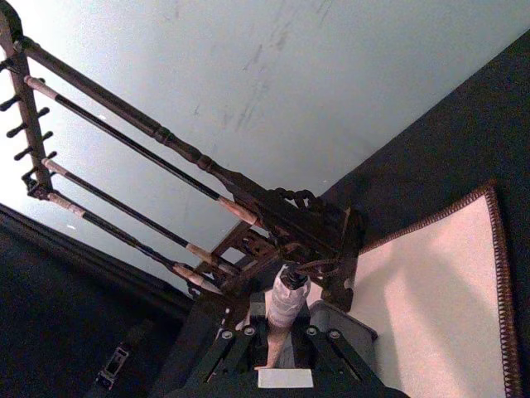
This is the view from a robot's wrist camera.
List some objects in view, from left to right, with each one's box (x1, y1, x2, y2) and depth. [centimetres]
1. black strap with buckle: [84, 319, 153, 398]; 44.9 cm
2. gray plastic container: [310, 300, 378, 371]; 20.9 cm
3. white felt mat: [349, 188, 518, 398]; 19.9 cm

